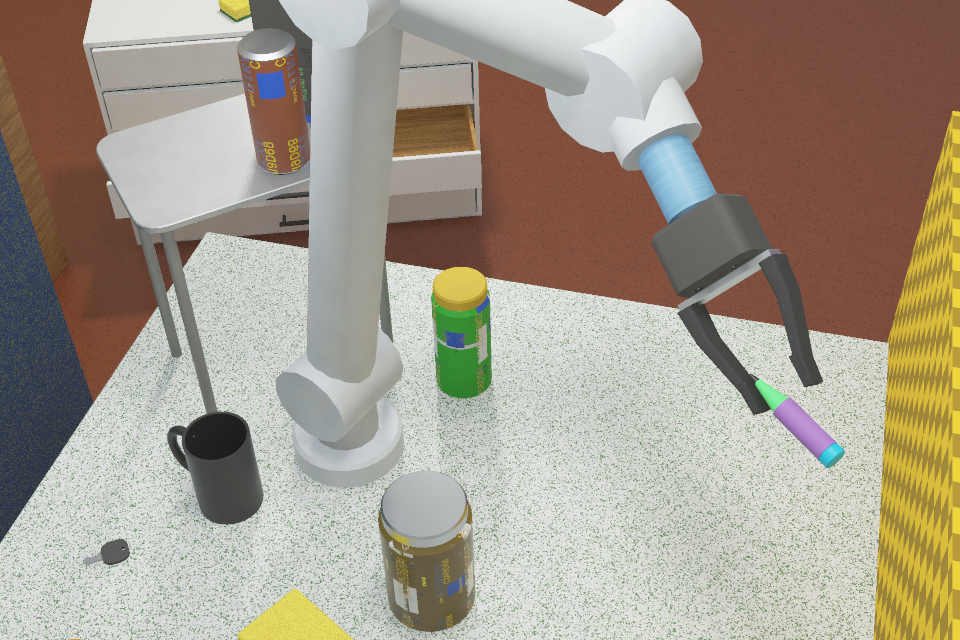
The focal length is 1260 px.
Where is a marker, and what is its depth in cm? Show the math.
Location: (801, 425)
Edges: (750, 373), (837, 461)
Size in the image = √((837 − 750)² + (461 − 373)²) = 124 px
Real size ≈ 9.2 cm
Depth = focal length × real size ÷ size in the image = 1260 × 9.2 ÷ 124 = 93.5 cm
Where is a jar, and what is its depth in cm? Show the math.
Location: (462, 332)
Edges: (433, 333), (490, 331)
Size in the image = √((490 − 433)² + (333 − 331)²) = 57 px
Real size ≈ 6.1 cm
Depth = focal length × real size ÷ size in the image = 1260 × 6.1 ÷ 57 = 134.8 cm
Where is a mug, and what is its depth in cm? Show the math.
Location: (223, 479)
Edges: (201, 416), (241, 521)
Size in the image = √((241 − 201)² + (521 − 416)²) = 112 px
Real size ≈ 11.5 cm
Depth = focal length × real size ÷ size in the image = 1260 × 11.5 ÷ 112 = 129.4 cm
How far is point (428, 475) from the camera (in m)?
1.145
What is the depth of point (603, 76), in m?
0.959
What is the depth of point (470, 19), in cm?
92.5
